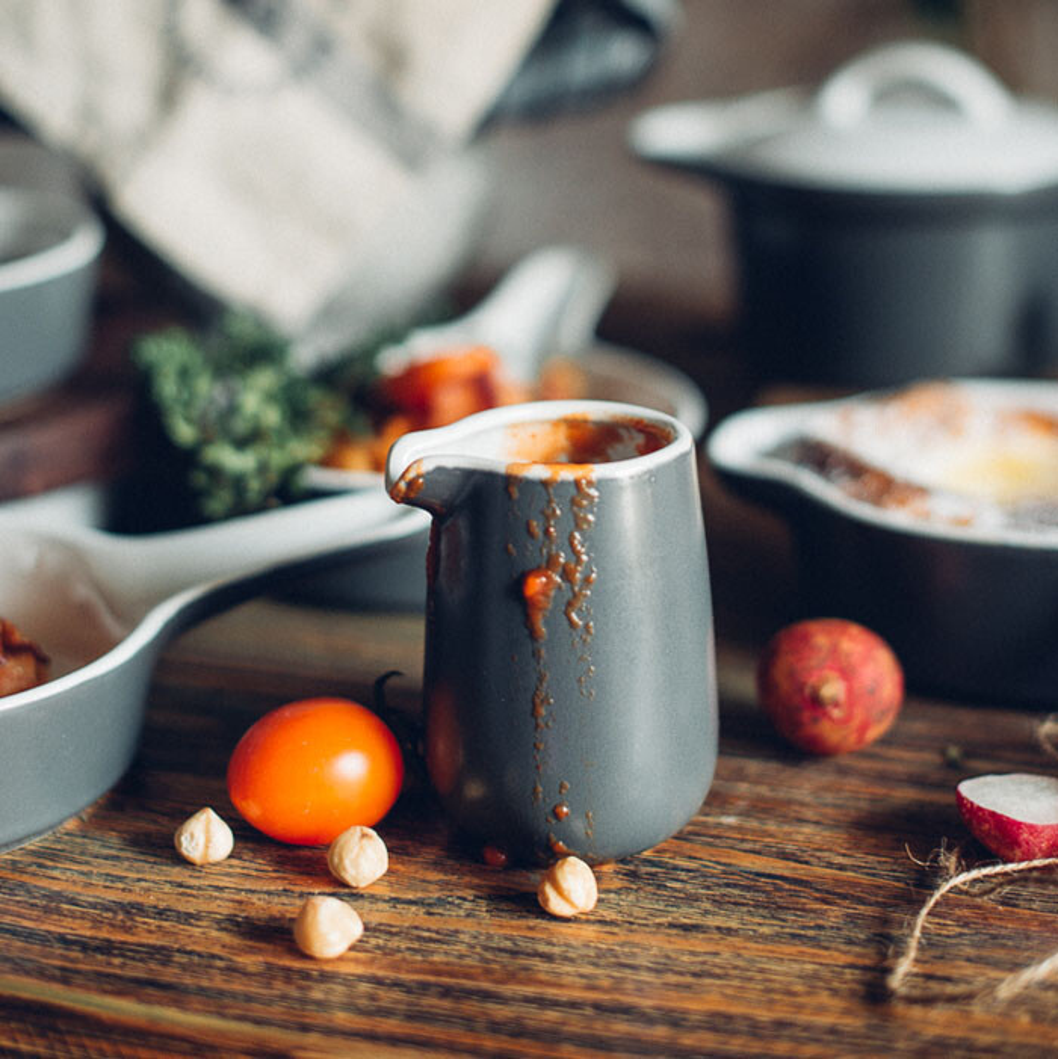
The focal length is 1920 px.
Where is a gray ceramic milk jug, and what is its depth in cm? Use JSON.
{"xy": [564, 627], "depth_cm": 36.2}
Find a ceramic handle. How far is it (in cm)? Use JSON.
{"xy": [232, 547], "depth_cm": 44.9}
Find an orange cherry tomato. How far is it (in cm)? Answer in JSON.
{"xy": [315, 771], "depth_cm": 38.4}
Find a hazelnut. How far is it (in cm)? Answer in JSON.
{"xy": [327, 928], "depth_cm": 35.7}
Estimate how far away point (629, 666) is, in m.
0.366
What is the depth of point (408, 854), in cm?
39.0
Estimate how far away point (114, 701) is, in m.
0.390
